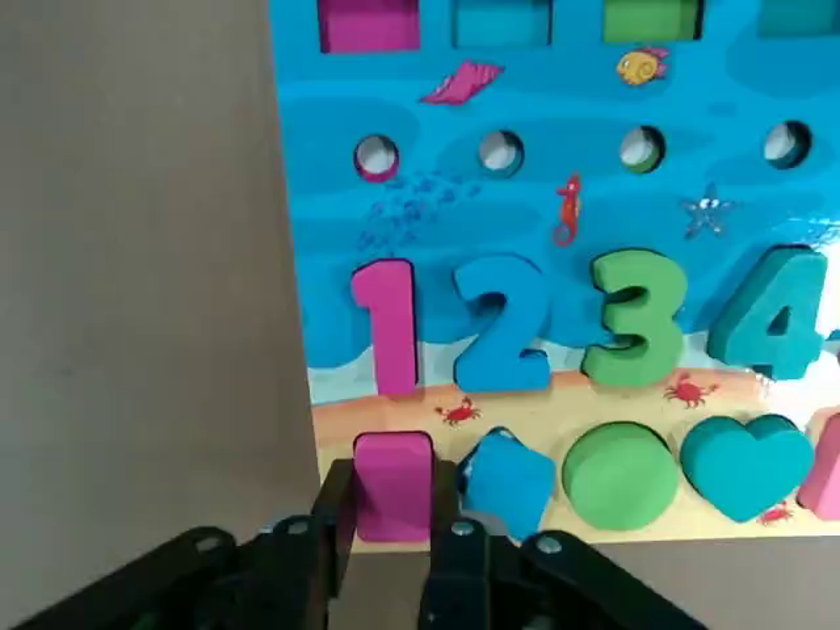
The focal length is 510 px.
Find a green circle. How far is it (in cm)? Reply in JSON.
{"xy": [620, 469], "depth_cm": 13.6}
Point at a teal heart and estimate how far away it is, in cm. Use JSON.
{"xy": [744, 469], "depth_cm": 13.7}
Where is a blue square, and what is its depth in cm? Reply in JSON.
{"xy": [512, 482], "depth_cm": 13.7}
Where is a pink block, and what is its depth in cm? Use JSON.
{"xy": [391, 462], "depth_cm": 13.8}
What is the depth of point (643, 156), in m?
0.119
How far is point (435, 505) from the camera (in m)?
0.120
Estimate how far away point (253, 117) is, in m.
0.139
